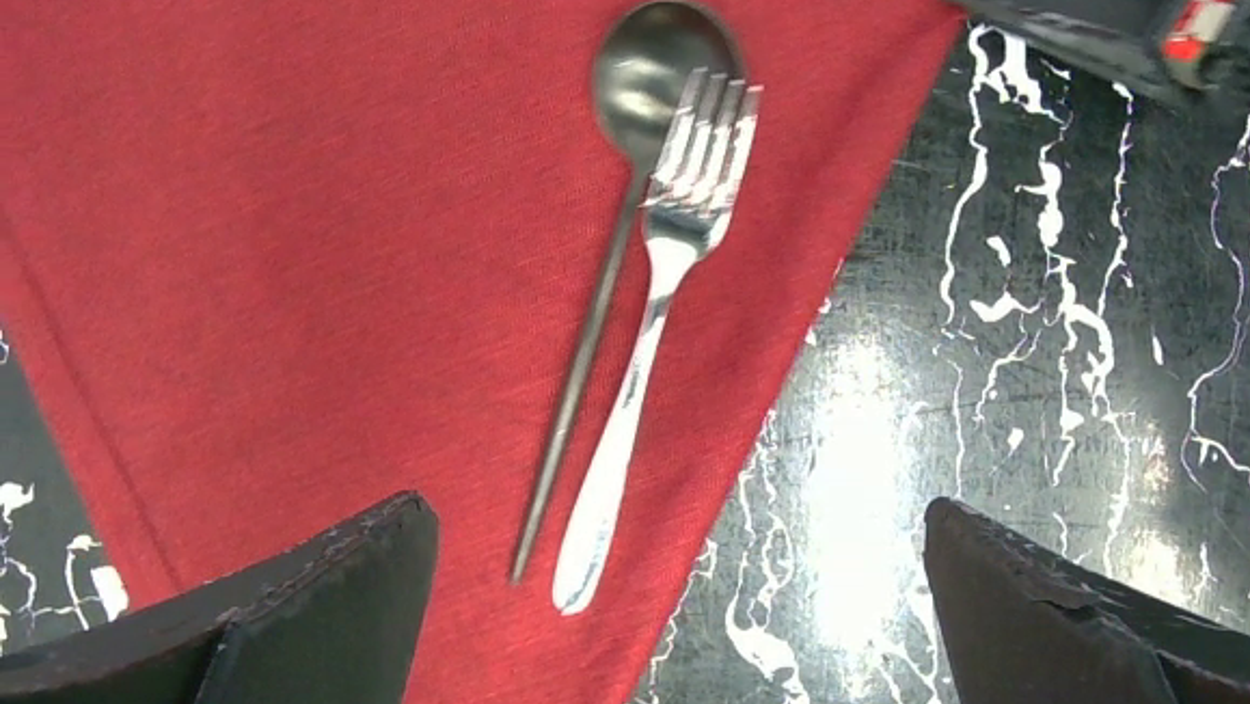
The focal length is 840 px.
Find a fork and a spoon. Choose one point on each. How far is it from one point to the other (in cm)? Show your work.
Fork: at (694, 188), depth: about 28.0 cm
Spoon: at (674, 37), depth: about 27.2 cm
Gap across the image: about 4.8 cm
Depth gap = 28.0 - 27.2 = 0.8 cm
Distance = sqrt(gap across the image^2 + depth gap^2) = sqrt(4.8^2 + 0.8^2) = 4.9 cm
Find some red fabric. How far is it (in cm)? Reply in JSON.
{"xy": [314, 178], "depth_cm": 28.9}
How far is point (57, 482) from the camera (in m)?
0.306
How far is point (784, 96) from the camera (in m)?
0.286
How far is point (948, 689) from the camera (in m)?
0.321
